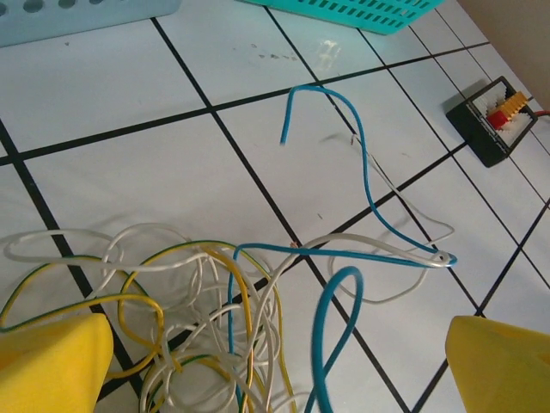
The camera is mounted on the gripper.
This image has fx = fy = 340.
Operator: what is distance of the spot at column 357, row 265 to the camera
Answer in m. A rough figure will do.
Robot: approx. 0.20 metres
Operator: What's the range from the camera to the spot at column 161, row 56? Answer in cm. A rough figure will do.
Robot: approx. 20 centimetres
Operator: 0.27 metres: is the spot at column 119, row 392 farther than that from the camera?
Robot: no
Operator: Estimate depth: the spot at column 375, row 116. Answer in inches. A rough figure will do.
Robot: approx. 11 inches
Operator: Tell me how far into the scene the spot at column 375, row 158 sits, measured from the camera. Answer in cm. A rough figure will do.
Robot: approx. 25 centimetres
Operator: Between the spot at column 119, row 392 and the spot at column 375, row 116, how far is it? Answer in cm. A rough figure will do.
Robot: approx. 25 centimetres
